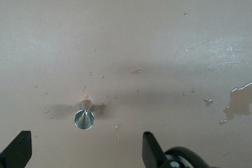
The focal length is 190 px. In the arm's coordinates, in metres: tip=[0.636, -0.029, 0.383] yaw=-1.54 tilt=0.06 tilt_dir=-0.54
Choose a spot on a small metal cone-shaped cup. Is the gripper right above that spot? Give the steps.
Small metal cone-shaped cup: pixel (83, 118)
Spot straight below the gripper: (91, 87)
Gap right in the image ≈ -0.019 m
Gap up in the image ≈ -0.062 m
Image right, in the arm's axes = (cos(yaw), sin(yaw)) = (cos(-1.54), sin(-1.54)) = (0.031, -1.000)
Image up, in the arm's axes = (-sin(yaw), cos(yaw)) = (1.000, 0.031)
Move = gap right × image right + gap up × image up = -0.019 × (0.031, -1.000) + (-0.062) × (1.000, 0.031) = (-0.063, 0.017) m
New position = tip + move = (0.636, -0.029) + (-0.063, 0.017) = (0.573, -0.012) m
Length of the move = √((-0.063)² + 0.017²) = 0.065 m
Lined up (within 0.02 m)? 0.065 ≥ 0.02, so no
